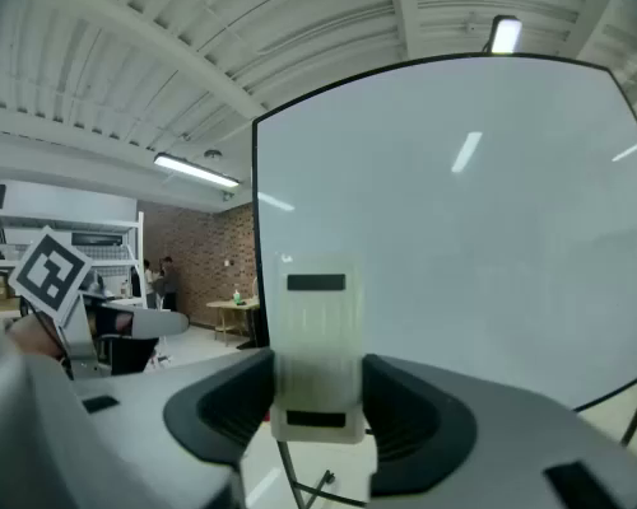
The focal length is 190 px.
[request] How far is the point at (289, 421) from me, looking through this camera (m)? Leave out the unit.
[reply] 0.07
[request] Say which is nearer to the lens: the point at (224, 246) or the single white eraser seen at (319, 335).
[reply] single white eraser seen at (319, 335)
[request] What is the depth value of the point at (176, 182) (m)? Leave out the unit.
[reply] 2.71
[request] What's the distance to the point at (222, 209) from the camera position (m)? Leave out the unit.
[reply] 3.67
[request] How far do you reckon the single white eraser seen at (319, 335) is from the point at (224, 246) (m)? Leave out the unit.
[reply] 4.03
